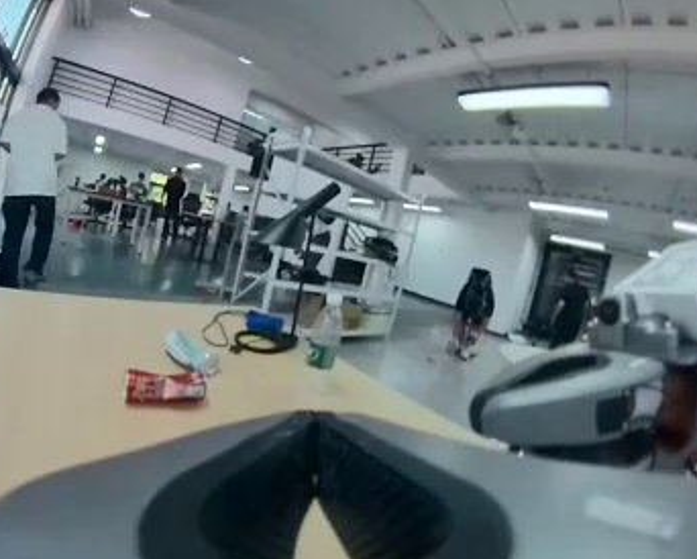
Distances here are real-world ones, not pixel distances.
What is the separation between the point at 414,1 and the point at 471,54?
0.58m

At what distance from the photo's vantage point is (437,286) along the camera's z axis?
6.01m

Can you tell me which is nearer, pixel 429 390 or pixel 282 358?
pixel 282 358

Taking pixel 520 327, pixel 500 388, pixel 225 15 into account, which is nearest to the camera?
pixel 500 388

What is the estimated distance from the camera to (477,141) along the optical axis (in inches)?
143.80

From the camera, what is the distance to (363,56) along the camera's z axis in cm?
240.5

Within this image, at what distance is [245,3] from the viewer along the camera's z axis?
1.81 m

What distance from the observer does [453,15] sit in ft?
5.48

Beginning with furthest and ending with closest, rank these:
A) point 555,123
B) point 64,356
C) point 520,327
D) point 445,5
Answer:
1. point 520,327
2. point 555,123
3. point 445,5
4. point 64,356

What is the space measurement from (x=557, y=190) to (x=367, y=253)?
3.49 meters

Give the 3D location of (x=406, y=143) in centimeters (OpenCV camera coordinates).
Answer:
(80.4, -179.3, 385.8)

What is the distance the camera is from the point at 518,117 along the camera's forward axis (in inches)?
109.56

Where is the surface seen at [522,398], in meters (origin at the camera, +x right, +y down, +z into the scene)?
(0.086, 0.059, 0.140)

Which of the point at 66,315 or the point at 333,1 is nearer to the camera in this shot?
the point at 66,315

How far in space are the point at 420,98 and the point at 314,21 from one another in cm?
143.0

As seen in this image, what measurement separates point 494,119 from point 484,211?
2.77m

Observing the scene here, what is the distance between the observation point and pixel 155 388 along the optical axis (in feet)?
1.39

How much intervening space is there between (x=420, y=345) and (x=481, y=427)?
4188 millimetres

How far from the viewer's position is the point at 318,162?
269.9cm

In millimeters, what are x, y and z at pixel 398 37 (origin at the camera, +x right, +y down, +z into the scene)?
(456, -1924, 2056)

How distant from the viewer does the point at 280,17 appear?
1983mm

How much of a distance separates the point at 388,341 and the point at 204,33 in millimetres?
3868

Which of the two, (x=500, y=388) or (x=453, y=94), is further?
(x=453, y=94)
